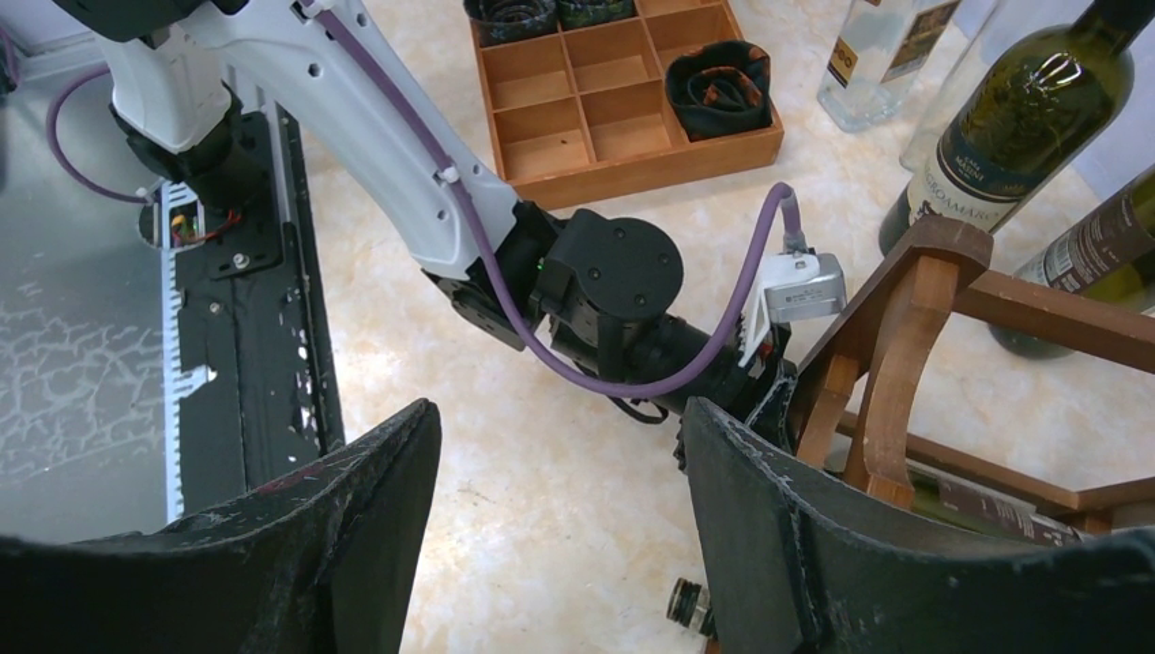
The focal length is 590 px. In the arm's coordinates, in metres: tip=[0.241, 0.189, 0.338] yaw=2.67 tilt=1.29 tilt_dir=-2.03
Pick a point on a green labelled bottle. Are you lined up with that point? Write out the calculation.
Green labelled bottle: at (1097, 265)
Spot straight below the gripper: (587, 535)
Offset right in the image ≈ 0.333 m
Offset up in the image ≈ 0.151 m
Image right, in the arm's axes = (cos(yaw), sin(yaw)) = (cos(2.67), sin(2.67)) = (-0.891, 0.454)
Image up, in the arm's axes = (-sin(yaw), cos(yaw)) = (-0.454, -0.891)
Move = offset right * image right + offset up * image up = 0.333 * (-0.891, 0.454) + 0.151 * (-0.454, -0.891) = (-0.365, 0.017) m
Target = tip + move = (0.241, 0.189) + (-0.365, 0.017) = (-0.124, 0.206) m
Distance to move = sqrt((-0.365)^2 + 0.017^2) = 0.365 m
Lined up (within 0.02 m)? 0.365 >= 0.02, so no
